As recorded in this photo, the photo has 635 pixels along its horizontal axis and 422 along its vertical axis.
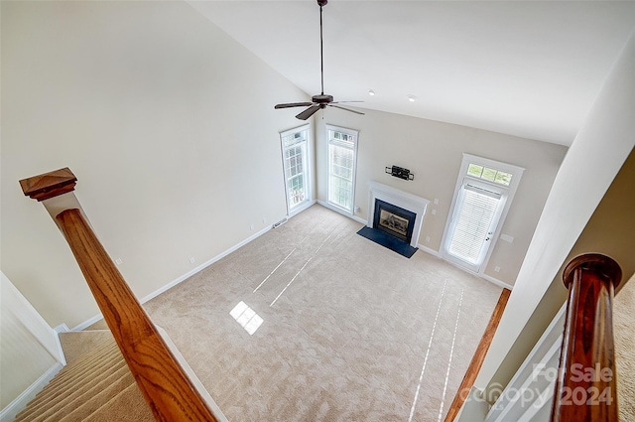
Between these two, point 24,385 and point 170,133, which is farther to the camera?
point 170,133

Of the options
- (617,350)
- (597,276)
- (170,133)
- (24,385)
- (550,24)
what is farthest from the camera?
(170,133)

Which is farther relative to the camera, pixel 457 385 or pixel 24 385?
pixel 457 385

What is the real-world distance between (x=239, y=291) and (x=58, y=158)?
134 inches

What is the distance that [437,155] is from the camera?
17.2ft

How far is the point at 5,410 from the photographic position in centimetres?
243

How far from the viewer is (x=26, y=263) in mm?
3648

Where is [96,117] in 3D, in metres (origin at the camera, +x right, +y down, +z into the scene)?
(-2.98, -1.26, 3.67)

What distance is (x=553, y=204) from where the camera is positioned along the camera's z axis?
2.11m

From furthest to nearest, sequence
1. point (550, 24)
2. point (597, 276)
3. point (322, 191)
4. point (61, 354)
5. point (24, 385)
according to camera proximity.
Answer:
point (322, 191)
point (61, 354)
point (24, 385)
point (550, 24)
point (597, 276)

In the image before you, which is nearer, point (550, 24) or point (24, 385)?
point (550, 24)

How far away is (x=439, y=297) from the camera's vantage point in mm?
5141

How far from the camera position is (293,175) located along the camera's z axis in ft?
23.2

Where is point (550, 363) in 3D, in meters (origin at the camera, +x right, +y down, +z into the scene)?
(0.96, 0.63, 1.12)

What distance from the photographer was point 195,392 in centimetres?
78

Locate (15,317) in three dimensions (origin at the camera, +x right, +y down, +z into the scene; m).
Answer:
(-3.21, 1.13, 2.88)

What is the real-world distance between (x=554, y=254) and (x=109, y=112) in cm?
493

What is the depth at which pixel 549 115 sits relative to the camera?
3.23 meters

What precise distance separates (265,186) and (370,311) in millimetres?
3524

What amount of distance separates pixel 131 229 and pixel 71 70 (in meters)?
2.32

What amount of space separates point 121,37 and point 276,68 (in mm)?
2570

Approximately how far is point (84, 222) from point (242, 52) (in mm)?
4215

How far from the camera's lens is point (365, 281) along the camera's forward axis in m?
5.47
